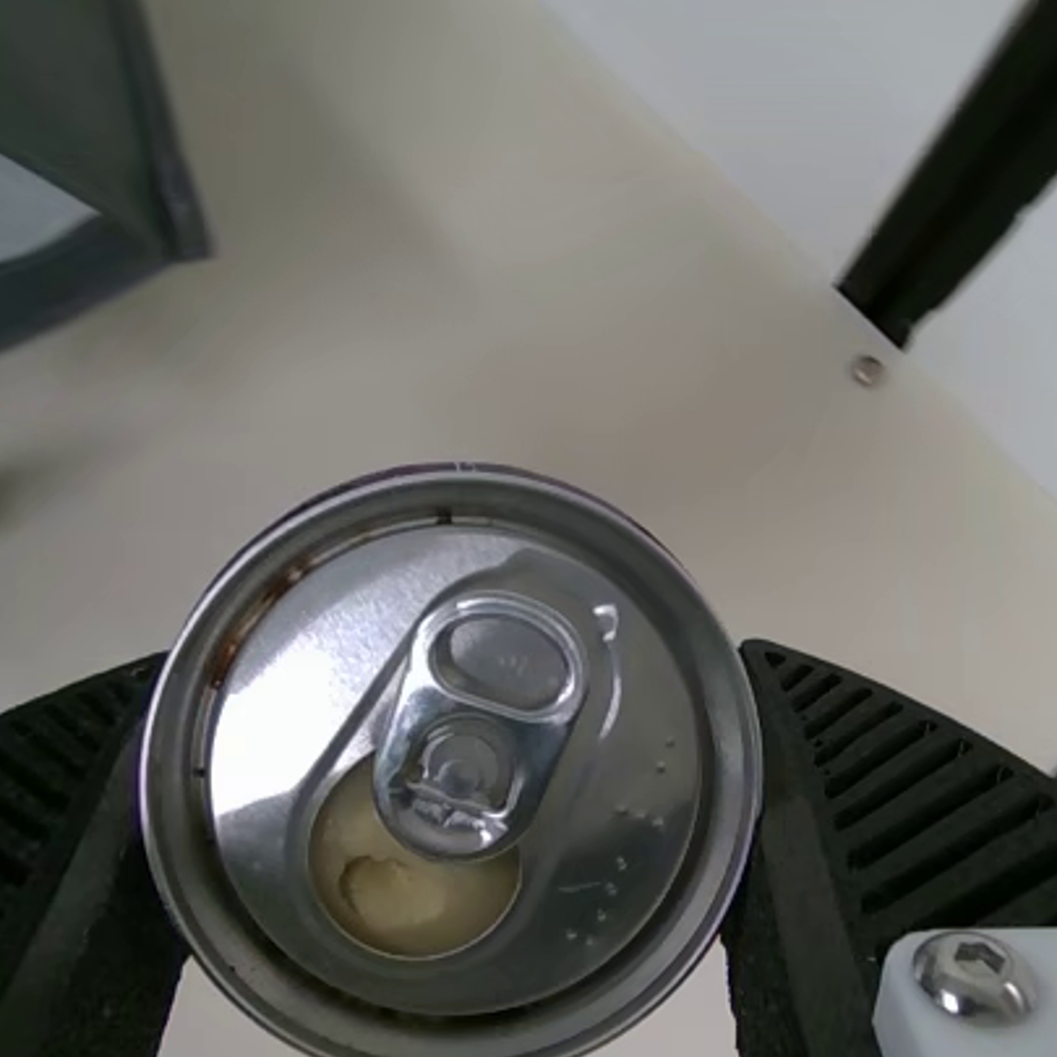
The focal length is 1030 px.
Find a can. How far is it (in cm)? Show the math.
Pixel: (452, 768)
Endpoints: (312, 1053), (590, 498)
Size in pixels = sqrt((590 - 312)^2 + (1053 - 498)^2) = 621 px
True size ≈ 5.4 cm
Distance = focal length * true size / size in pixels = 1030 * 5.4 / 621 = 9.0 cm
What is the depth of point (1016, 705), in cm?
38.9
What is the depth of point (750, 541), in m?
0.394
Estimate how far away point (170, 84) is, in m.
0.420
